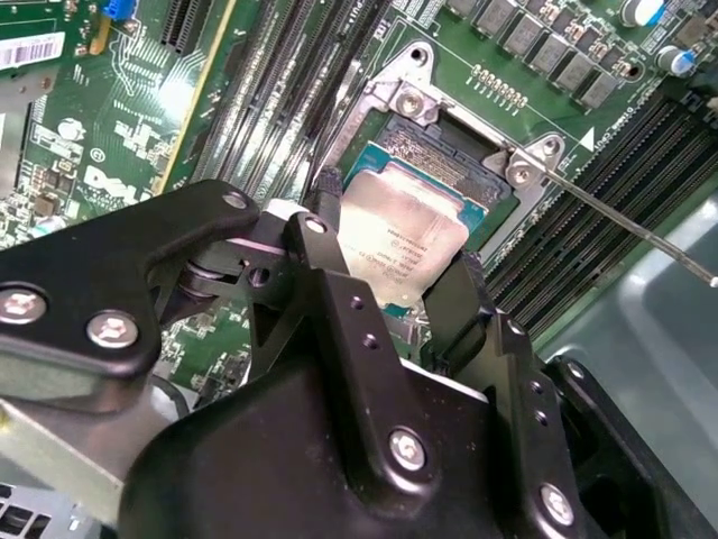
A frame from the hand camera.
[request] The cpu near <403, 238> to the thin metal socket lever near <607, 210>, how far?
[reply] ~6.0 cm
[request] Which is farther away in this picture, the cpu near <403, 238> or the thin metal socket lever near <607, 210>?
[reply] the cpu
[request] Please tell me the depth of the point at <491, 270> as seen from the camera.
[reply] ~18.2 cm
[request] Distance of the open socket near <443, 156> from the lens?
[reply] ~15.5 cm
[request] The point at <396, 266>: more than 6.7 cm from the lens or not? (yes/no)
[reply] yes
[request] How much is the distance from the open socket near <443, 156> to the point at <396, 266>?
[reply] ~4.2 cm
[request] Please tell me the depth of the point at <108, 310> as seen from the camera.
[reply] ~6.3 cm
